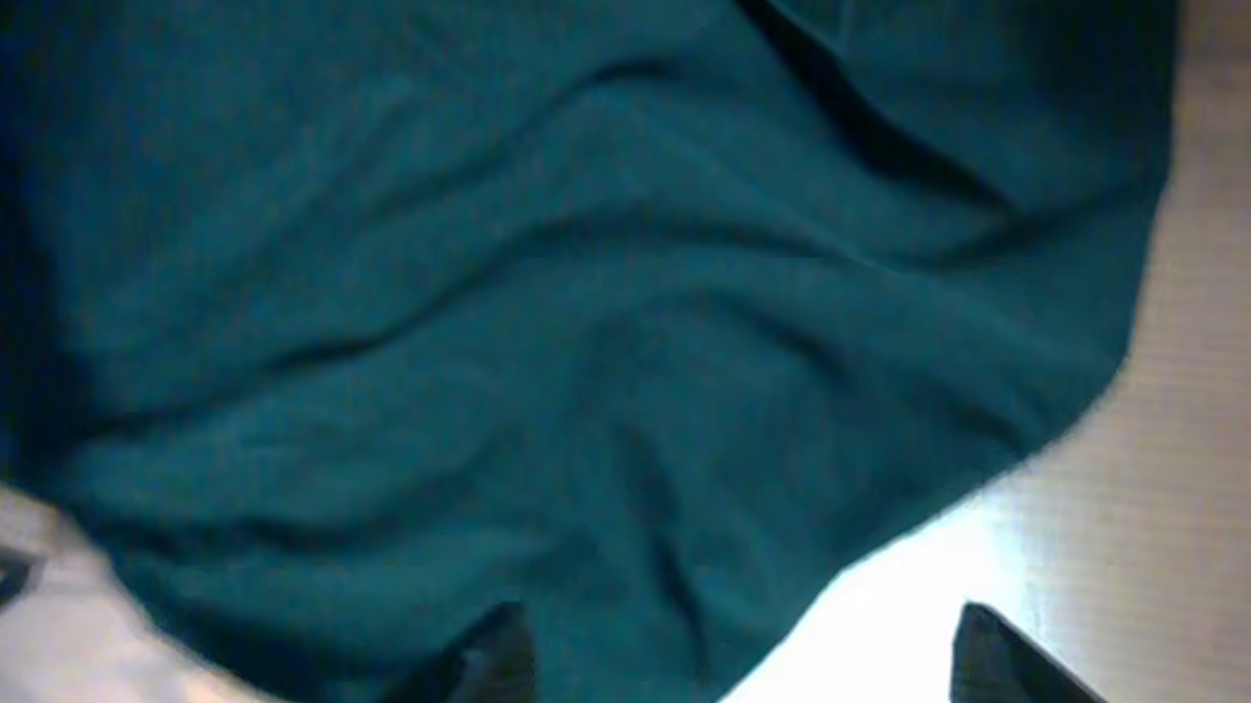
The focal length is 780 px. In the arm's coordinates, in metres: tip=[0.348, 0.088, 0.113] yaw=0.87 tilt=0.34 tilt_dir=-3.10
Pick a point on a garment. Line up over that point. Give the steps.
Garment: pixel (554, 273)
Spot straight below the gripper: (851, 430)
Error right in the picture ≈ -0.086 m
Error up in the picture ≈ 0.040 m
Picture right, in the arm's axes = (cos(yaw), sin(yaw)) = (cos(0.87), sin(0.87)) = (0.645, 0.764)
Picture up, in the arm's axes = (-sin(yaw), cos(yaw)) = (-0.764, 0.645)
Move = error right · picture right + error up · picture up = -0.086 · (0.645, 0.764) + 0.040 · (-0.764, 0.645) = (-0.086, -0.040) m
New position = tip + move = (0.348, 0.088) + (-0.086, -0.040) = (0.262, 0.048) m
Distance to move = √((-0.086)² + (-0.040)²) = 0.095 m
Lined up to begin with (within 0.02 m)? 0.095 ≥ 0.02, so no
